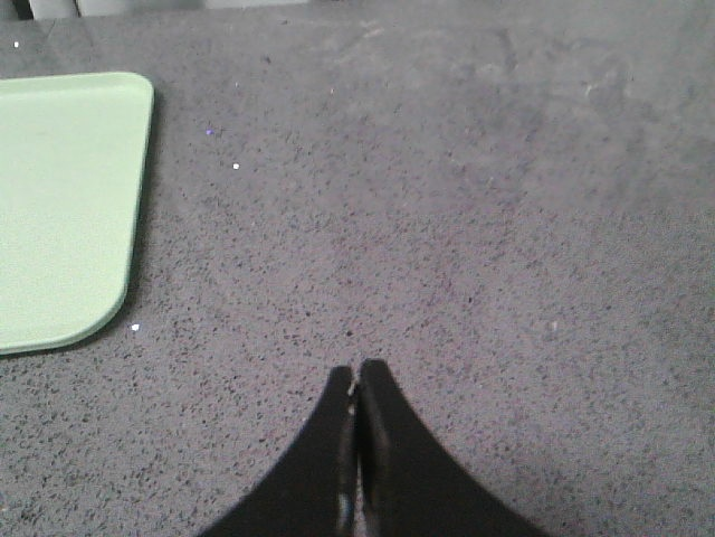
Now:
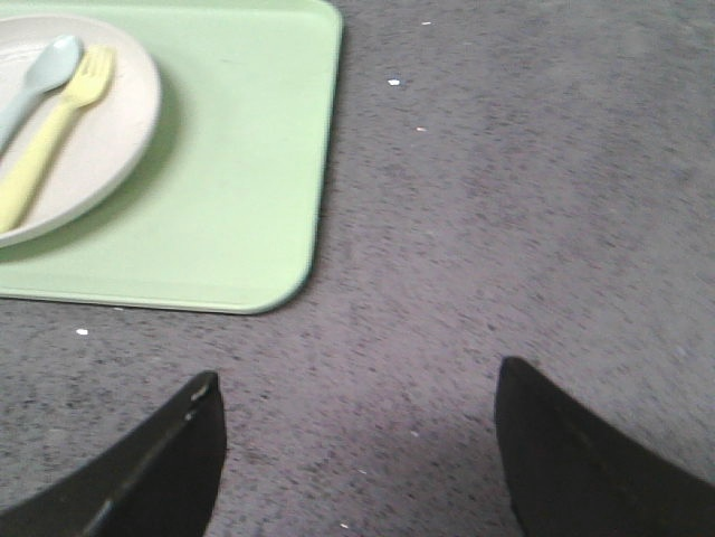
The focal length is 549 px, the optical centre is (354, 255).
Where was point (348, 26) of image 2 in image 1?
[162, 93]
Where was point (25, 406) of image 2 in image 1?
out of view
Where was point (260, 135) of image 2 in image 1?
[78, 191]
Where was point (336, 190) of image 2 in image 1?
[155, 227]
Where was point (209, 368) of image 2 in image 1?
[25, 407]
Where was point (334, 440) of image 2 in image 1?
[159, 443]
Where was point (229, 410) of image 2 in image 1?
[47, 440]
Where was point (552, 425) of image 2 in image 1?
on the gripper
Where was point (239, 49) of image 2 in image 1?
[57, 124]
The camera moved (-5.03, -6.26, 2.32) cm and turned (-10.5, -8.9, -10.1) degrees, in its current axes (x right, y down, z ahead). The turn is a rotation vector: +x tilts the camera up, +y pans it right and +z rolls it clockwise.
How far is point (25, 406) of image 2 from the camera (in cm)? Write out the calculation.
Same point in image 1: out of view, so can't triangulate
Depth by eye ≈ 27.4 cm
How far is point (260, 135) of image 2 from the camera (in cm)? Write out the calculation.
Same point in image 1: (78, 191)
Lens distortion: small
With the camera's turn undone = (78, 191) rotated by (10.5, 8.9, 10.1) degrees = (191, 53)
Parallax in y = 53 − 135 = -82 px
Pixels from centre = 53 − 255 = -202 px
Depth = (focal length × move down − pixels from centre × move ahead) ÷ parallax = (549 × (-6.26) − (-202) × 2.32) ÷ (-82) = (-3436.74 − (-468.64)) ÷ (-82) = -2968.1 ÷ (-82) = 36.2 cm
